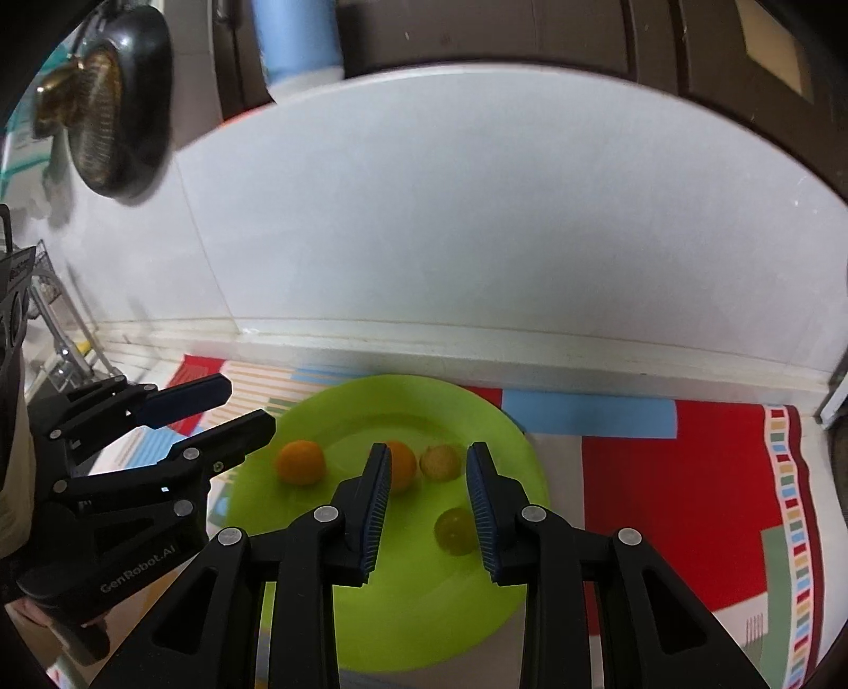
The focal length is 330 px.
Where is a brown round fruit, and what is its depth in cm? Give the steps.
Location: (440, 462)
Edges: (436, 445), (443, 481)
Size in pixels = sqrt((443 - 436)^2 + (481 - 445)^2) = 37 px
Real size ≈ 2.5 cm
Depth = focal length * real size / size in pixels = 330 * 2.5 / 37 = 22.3 cm
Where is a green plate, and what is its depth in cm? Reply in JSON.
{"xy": [428, 603], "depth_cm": 15.0}
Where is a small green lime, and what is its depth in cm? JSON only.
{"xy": [455, 529], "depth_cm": 16.9}
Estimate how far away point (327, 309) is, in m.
0.266
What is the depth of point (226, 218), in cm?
21.7
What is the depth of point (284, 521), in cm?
19.4
